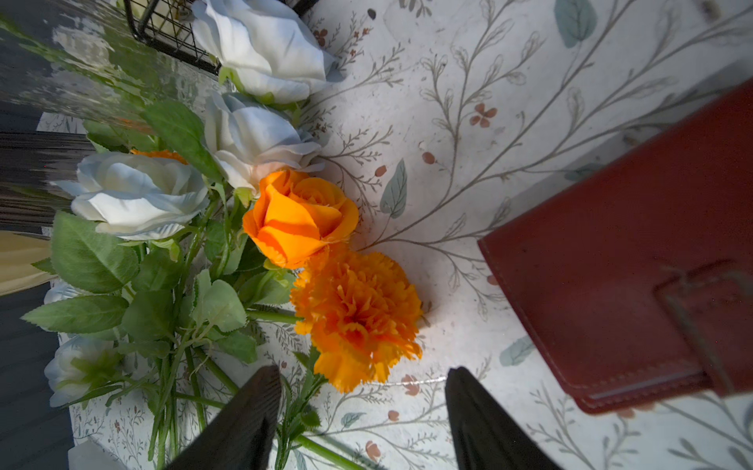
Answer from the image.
Question: Vector, fingertips to the dark red wallet, camera axes x right, y down, z forward, centimeters.
Answer: (9.5, -3.9, -0.1)

Question: Work out the vector from the gripper's fingertips to the orange rose, giving x, y, z in centimeters along the camera axes x right, y down, z forward.
Answer: (-3.5, -5.8, 4.4)

Question: Tell me the x, y, z offset in centimeters from the gripper's fingertips to the orange marigold, along camera axes x right, y down, z forward.
Answer: (-0.4, -1.2, 3.4)

